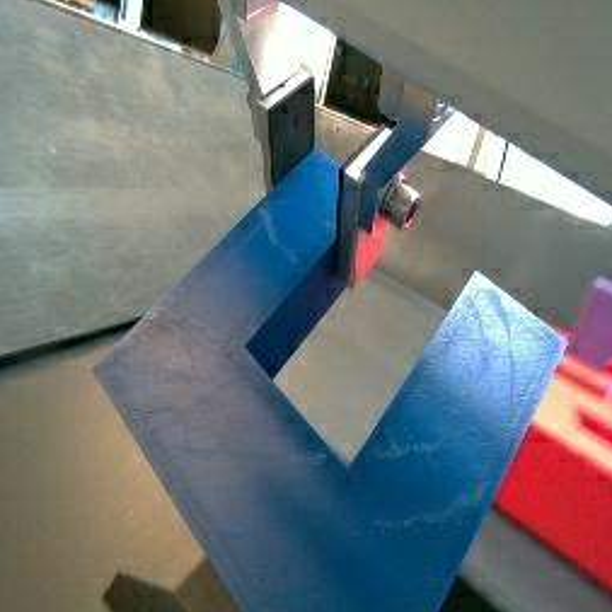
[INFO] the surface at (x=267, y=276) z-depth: 7 inches
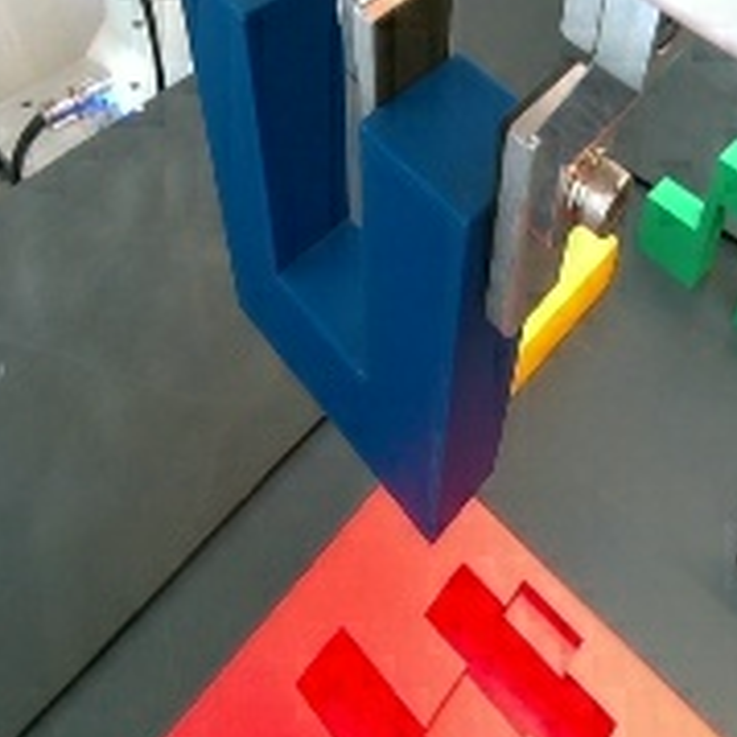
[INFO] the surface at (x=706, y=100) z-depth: 23 inches
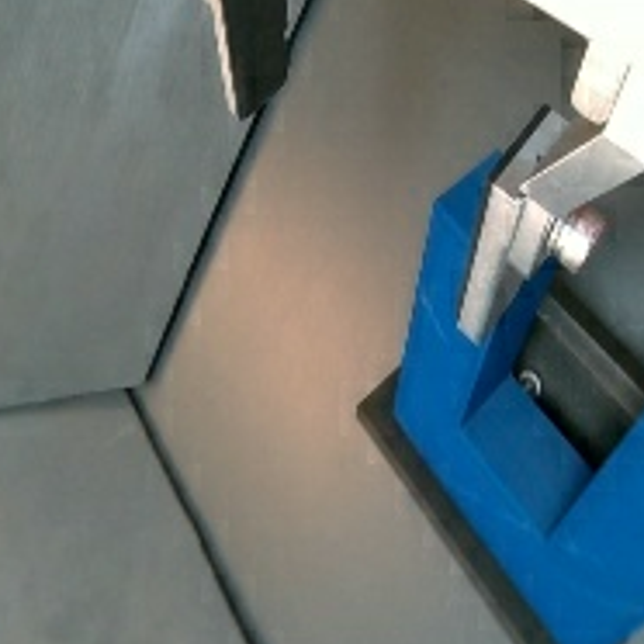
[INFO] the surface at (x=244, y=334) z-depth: 13 inches
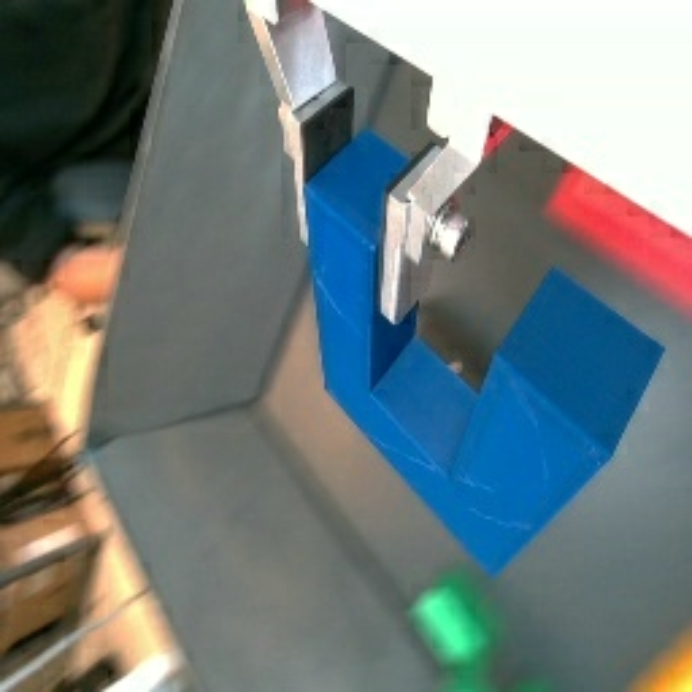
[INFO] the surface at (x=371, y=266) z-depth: 5 inches
